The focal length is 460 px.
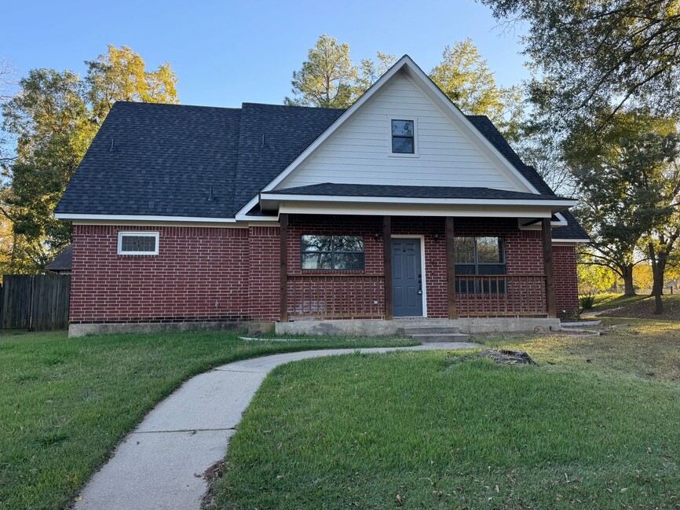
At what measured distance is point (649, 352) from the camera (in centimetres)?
780

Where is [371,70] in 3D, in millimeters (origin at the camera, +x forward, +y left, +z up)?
(29889, -2103, 12162)

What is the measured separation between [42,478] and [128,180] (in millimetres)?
10106

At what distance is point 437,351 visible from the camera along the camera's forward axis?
741 centimetres

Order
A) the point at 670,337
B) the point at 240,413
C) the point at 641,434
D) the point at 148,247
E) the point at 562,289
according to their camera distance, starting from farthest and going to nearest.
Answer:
the point at 562,289 > the point at 148,247 > the point at 670,337 > the point at 240,413 > the point at 641,434

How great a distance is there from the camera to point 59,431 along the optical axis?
163 inches

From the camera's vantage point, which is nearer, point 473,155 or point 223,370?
point 223,370

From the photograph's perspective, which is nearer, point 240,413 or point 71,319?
point 240,413

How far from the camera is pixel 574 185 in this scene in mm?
23516

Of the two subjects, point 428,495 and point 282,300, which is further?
point 282,300

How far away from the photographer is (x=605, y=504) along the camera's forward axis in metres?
2.89

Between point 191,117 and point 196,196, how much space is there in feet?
12.9

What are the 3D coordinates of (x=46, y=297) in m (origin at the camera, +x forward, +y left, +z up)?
(14.40, 9.06, -1.30)

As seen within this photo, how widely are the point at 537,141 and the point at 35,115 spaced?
23.9 m

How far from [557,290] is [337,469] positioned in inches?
492

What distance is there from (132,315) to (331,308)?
4.91m

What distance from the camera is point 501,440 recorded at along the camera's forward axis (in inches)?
148

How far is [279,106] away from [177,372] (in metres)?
10.9

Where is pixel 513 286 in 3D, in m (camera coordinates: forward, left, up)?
(11.83, -4.55, -0.81)

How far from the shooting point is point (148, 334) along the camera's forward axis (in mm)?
10509

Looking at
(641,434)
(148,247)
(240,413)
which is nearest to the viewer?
(641,434)

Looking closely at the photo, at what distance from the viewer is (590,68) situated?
35.7 ft

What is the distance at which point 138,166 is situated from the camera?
1256 cm
